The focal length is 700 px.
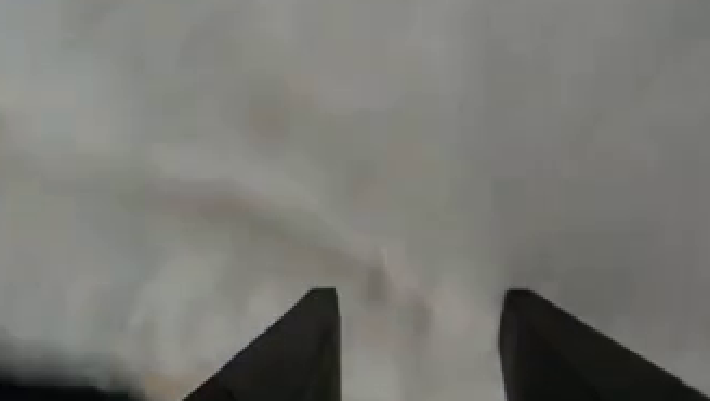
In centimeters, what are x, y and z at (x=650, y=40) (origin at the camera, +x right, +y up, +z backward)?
(4.6, 2.5, -10.8)

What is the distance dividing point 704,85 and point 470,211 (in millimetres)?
51

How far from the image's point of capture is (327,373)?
8.2 centimetres

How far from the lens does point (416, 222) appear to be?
6.02 inches

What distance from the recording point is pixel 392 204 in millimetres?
153

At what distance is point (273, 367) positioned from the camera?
0.247 feet

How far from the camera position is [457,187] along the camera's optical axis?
141 millimetres

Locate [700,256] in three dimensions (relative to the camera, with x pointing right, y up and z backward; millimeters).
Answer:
(64, -10, -129)

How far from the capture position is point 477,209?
0.143 m

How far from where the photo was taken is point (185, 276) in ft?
0.627

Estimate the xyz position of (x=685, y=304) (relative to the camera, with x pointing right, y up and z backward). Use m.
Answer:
(0.064, -0.020, -0.137)

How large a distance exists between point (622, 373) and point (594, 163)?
57 mm

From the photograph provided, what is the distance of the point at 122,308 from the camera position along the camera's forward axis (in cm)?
19.9

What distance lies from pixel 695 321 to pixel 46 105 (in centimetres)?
16.5

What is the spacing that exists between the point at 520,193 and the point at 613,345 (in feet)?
0.183

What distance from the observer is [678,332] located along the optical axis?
141 mm
